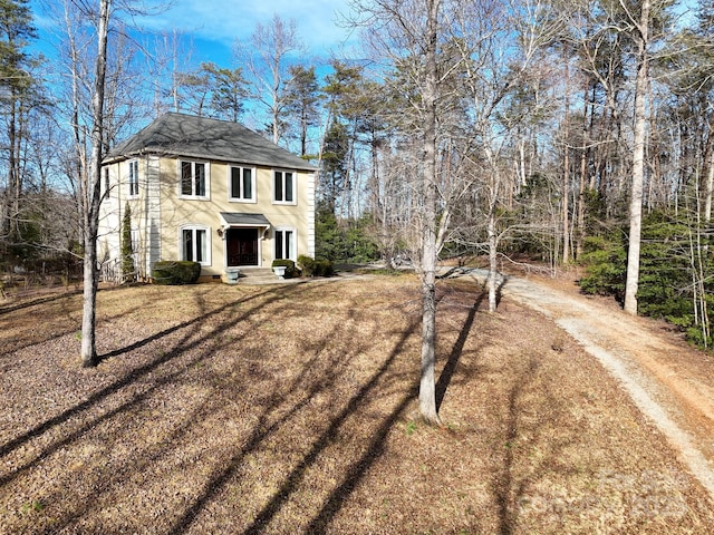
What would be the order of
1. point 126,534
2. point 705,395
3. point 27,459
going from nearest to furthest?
point 126,534 → point 27,459 → point 705,395

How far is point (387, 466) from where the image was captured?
221 inches

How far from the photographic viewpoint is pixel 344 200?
121 ft

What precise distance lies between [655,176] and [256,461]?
81.3 ft

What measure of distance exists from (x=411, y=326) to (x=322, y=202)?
25.2 m

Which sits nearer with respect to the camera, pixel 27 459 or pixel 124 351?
pixel 27 459

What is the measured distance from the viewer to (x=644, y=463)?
237 inches

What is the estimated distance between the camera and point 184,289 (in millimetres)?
13641

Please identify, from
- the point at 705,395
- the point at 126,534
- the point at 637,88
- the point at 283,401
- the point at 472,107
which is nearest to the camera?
the point at 126,534

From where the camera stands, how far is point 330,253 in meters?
26.5

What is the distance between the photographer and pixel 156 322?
9.60m

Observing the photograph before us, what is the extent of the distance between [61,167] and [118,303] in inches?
168

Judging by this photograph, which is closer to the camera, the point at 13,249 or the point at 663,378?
the point at 663,378

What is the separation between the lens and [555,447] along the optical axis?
6.36m

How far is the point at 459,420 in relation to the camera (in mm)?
6934

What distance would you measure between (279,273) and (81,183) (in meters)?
10.6

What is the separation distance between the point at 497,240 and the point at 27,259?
60.0ft

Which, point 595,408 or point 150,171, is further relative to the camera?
point 150,171

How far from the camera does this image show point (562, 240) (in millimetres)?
24656

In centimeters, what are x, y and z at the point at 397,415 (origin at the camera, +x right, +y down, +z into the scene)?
(70, 253, 686)

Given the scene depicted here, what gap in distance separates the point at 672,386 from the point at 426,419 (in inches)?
231

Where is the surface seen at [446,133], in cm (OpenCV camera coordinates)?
(178, -266, 793)

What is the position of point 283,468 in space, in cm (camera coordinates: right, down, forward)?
(-96, 265, 528)
